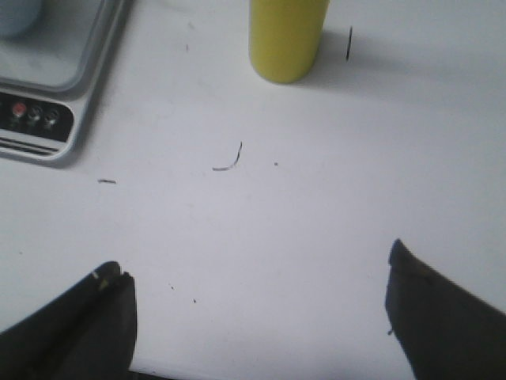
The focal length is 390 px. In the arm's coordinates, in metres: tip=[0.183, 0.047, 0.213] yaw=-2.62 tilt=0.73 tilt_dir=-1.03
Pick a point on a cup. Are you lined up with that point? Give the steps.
Cup: pixel (285, 27)
Spot straight below the gripper: (263, 315)
Gap right in the image ~ 0.022 m
Gap up in the image ~ 0.207 m
Image right, in the arm's axes = (cos(yaw), sin(yaw)) = (cos(-2.62), sin(-2.62)) = (-0.867, -0.498)
Image up, in the arm's axes = (-sin(yaw), cos(yaw)) = (0.498, -0.867)
Move = gap right * image right + gap up * image up = 0.022 * (-0.867, -0.498) + 0.207 * (0.498, -0.867) = (0.084, -0.190) m
New position = tip + move = (0.183, 0.047) + (0.084, -0.190) = (0.267, -0.143) m
Distance to move = sqrt(0.084**2 + (-0.190)**2) = 0.208 m
Lined up (within 0.02 m)? 0.208 >= 0.02, so no
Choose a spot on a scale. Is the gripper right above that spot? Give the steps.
Scale: pixel (53, 63)
Spot straight below the gripper: (263, 315)
Gap right in the image ~ -0.177 m
Gap up in the image ~ 0.206 m
Image right, in the arm's axes = (cos(yaw), sin(yaw)) = (cos(-2.62), sin(-2.62)) = (-0.867, -0.498)
Image up, in the arm's axes = (-sin(yaw), cos(yaw)) = (0.498, -0.867)
Move = gap right * image right + gap up * image up = -0.177 * (-0.867, -0.498) + 0.206 * (0.498, -0.867) = (0.256, -0.090) m
New position = tip + move = (0.183, 0.047) + (0.256, -0.090) = (0.439, -0.043) m
Distance to move = sqrt(0.256**2 + (-0.090)**2) = 0.271 m
Lined up (within 0.02 m)? 0.271 >= 0.02, so no
